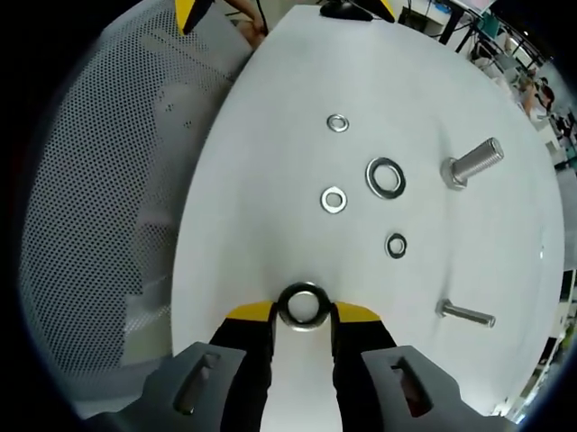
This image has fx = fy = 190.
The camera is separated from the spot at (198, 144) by 0.154m.
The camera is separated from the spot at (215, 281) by 0.125m.
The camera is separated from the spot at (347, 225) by 0.130m.
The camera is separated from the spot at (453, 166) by 0.122m.
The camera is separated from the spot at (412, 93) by 0.154m.
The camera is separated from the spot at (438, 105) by 0.151m.
